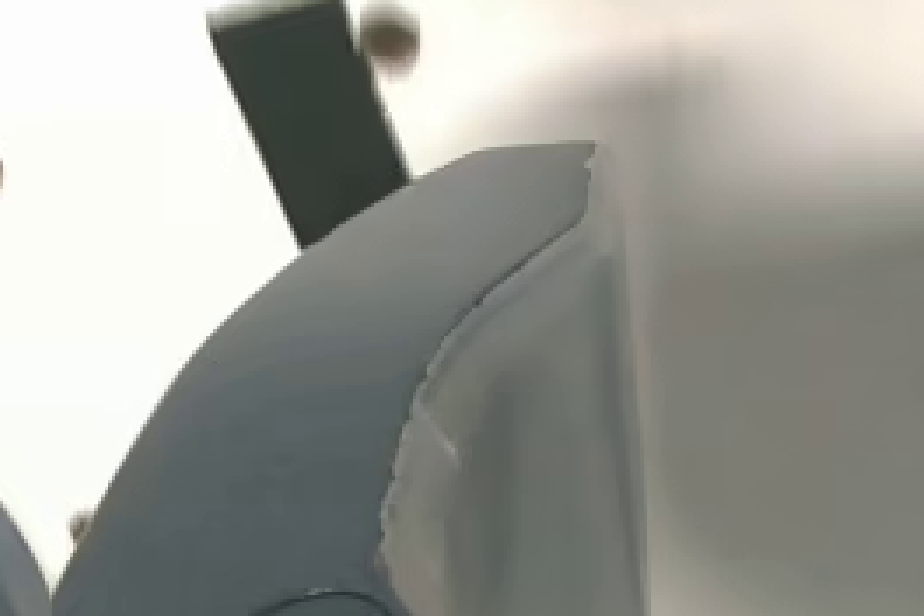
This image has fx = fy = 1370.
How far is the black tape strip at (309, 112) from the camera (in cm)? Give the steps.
Real span ≈ 1.9 cm
Edges: (252, 133), (377, 88)
Apparent span = √((377 − 252)² + (133 − 88)²) = 133 px
Distance = focal length × real span / apparent span = 1370 × 1.9 / 133 = 19.6 cm
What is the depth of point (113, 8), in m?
0.188
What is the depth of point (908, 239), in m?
0.204
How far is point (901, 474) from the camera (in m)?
0.223
